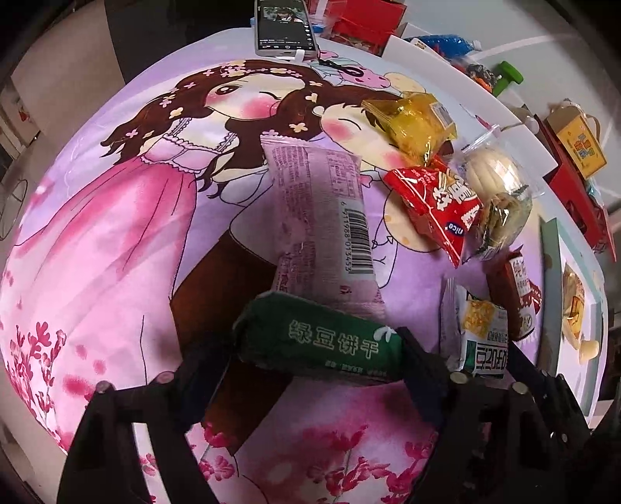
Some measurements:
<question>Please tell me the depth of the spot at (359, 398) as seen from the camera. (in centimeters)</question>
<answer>Looks like 11.8 cm.</answer>
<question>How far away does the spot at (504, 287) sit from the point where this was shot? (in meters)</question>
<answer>Its depth is about 0.138 m.</answer>
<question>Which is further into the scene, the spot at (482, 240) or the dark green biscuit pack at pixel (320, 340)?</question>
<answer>The spot at (482, 240) lies farther out.</answer>
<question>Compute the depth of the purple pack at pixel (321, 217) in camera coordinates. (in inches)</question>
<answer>Roughly 4.2 in from the viewpoint.</answer>
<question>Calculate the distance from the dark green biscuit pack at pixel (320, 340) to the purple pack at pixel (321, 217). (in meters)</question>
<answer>I get 0.054 m.</answer>
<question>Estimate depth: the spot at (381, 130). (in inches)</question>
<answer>Maybe 6.8 in.</answer>
